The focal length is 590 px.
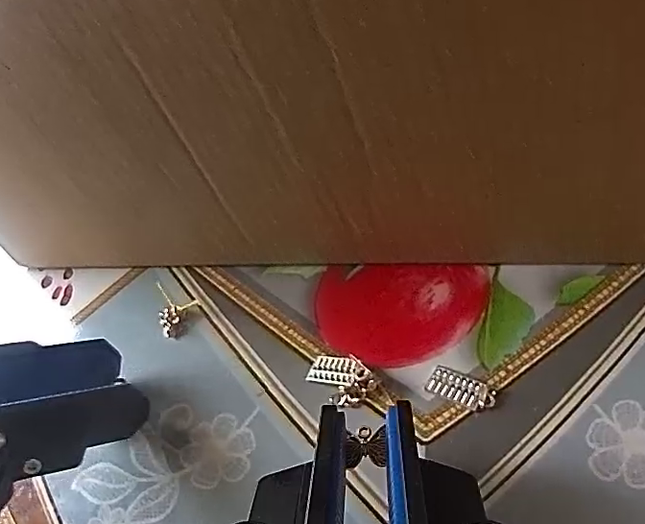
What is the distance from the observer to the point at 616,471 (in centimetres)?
11.4

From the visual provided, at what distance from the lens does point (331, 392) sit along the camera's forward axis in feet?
0.499

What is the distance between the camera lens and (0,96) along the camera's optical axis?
0.145m

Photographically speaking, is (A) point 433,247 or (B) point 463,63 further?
(A) point 433,247

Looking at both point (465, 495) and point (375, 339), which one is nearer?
point (465, 495)

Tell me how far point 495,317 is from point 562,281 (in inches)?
0.84

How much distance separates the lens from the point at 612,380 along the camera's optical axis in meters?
0.128

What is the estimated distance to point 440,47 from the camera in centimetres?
10.6

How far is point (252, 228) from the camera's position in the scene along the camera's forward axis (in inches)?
6.77

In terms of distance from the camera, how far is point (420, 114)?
122 millimetres

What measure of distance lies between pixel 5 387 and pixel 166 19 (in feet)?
0.353

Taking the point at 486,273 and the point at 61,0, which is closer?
the point at 61,0

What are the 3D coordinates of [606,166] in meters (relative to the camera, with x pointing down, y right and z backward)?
(-0.022, 0.063, -0.120)

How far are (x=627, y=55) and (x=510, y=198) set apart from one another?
49 mm

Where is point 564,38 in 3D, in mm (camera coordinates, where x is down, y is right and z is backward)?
(-42, 44, -97)

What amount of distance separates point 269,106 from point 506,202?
61 millimetres

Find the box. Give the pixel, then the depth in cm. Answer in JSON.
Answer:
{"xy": [407, 56], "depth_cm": 11.0}

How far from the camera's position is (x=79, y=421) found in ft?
0.456
